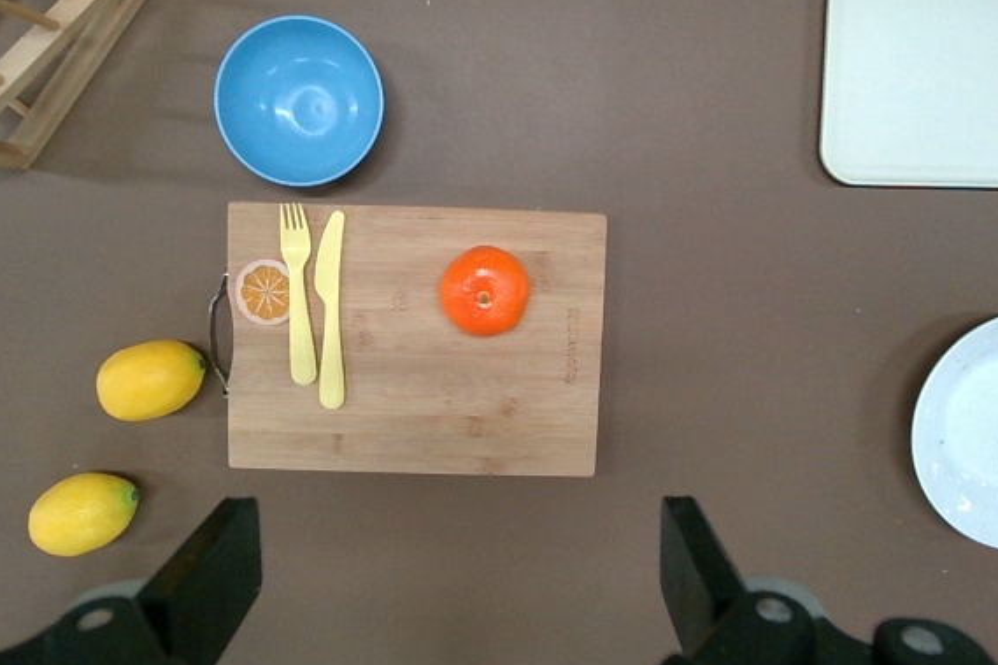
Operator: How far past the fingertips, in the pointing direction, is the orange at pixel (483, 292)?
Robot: roughly 38.4 centimetres
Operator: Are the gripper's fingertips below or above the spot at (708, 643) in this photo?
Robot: above
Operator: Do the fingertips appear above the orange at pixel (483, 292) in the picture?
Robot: no
